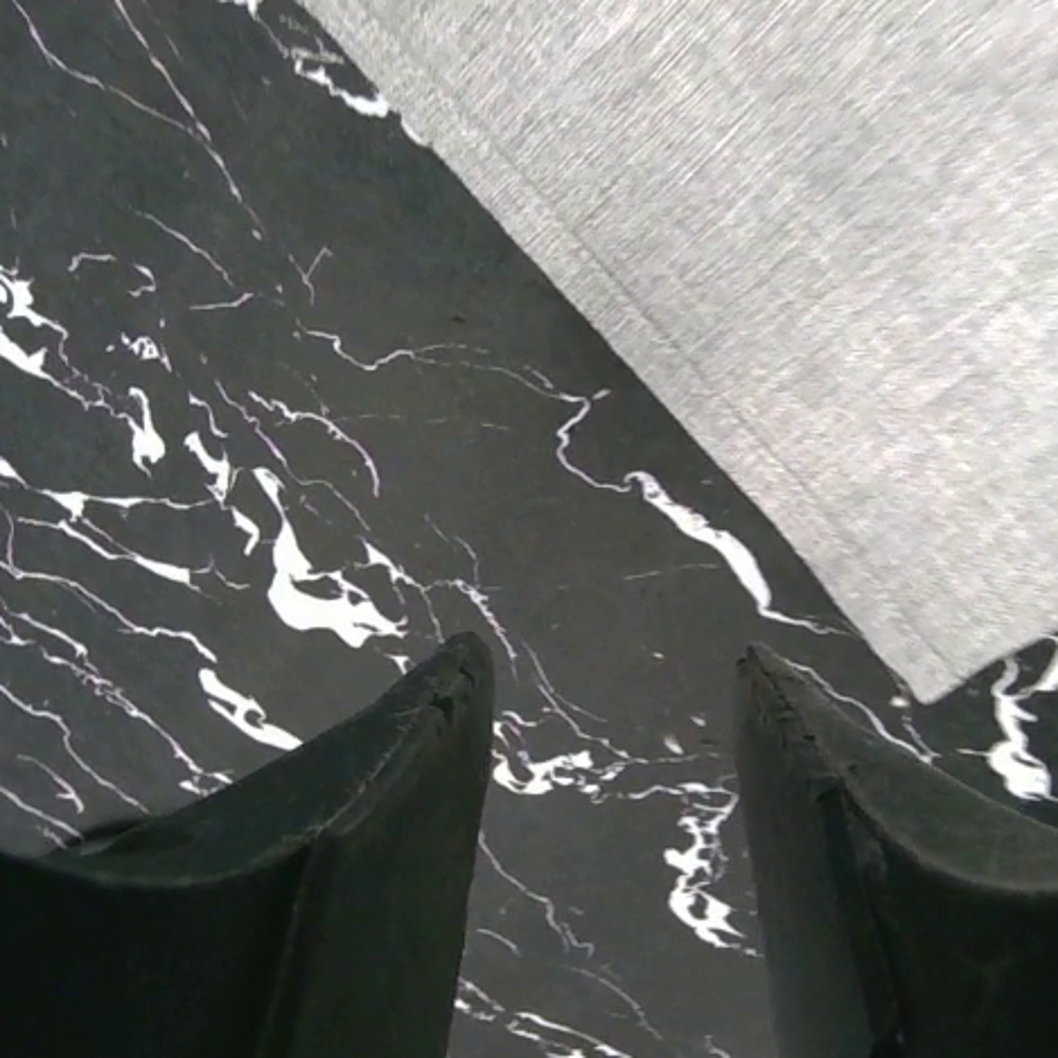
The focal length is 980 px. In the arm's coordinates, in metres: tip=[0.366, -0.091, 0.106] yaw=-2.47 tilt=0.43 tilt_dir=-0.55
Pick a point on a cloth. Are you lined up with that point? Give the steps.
Cloth: at (1036, 256)
Where the gripper would land: (672, 437)
Error right in the image ≈ 0.072 m
Error up in the image ≈ 0.046 m
Image right, in the arm's axes = (cos(yaw), sin(yaw)) = (cos(-2.47), sin(-2.47)) = (-0.783, -0.622)
Image up, in the arm's axes = (-sin(yaw), cos(yaw)) = (0.622, -0.783)
Move = error right · image right + error up · image up = 0.072 · (-0.783, -0.622) + 0.046 · (0.622, -0.783) = (-0.028, -0.081) m
Goal = tip + move = (0.366, -0.091) + (-0.028, -0.081) = (0.338, -0.172) m
Length of the move = √((-0.028)² + (-0.081)²) = 0.086 m
Lined up (within 0.02 m)? 0.086 ≥ 0.02, so no
